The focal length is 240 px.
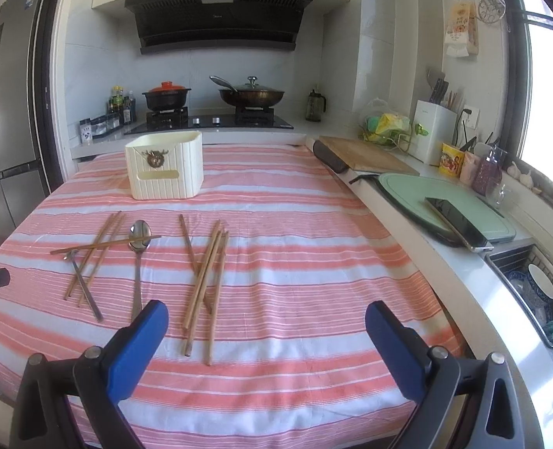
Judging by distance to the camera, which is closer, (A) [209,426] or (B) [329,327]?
(A) [209,426]

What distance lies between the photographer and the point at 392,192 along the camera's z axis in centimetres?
43.0

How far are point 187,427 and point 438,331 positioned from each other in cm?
31.0

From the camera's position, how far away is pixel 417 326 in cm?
24.8

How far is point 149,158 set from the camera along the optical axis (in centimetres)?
42.3

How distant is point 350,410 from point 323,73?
1.504 metres

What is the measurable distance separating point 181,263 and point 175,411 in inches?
8.24

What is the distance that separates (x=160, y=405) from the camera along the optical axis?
5.97 inches

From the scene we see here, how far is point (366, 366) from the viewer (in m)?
0.207

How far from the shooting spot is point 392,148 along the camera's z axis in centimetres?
86.9

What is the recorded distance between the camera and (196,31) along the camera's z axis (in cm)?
90.7

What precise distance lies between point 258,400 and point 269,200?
0.391 m

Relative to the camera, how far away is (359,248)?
1.262 feet

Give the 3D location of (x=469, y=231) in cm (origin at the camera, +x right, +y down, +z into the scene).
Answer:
(33.4, 0.9, 31.3)

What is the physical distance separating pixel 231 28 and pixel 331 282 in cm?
131.9

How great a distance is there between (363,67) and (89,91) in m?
1.308

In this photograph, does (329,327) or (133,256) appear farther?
(133,256)

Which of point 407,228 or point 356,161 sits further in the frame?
point 356,161

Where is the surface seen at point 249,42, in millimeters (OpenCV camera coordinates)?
(-133, -1012, 1034)

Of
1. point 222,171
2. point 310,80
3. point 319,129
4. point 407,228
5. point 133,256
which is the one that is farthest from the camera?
point 310,80

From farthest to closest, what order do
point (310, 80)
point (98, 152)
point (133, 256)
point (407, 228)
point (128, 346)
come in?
point (310, 80) > point (98, 152) > point (407, 228) > point (133, 256) > point (128, 346)

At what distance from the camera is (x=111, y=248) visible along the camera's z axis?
1.069 ft

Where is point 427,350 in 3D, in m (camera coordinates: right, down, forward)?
(0.057, 0.046, 0.067)
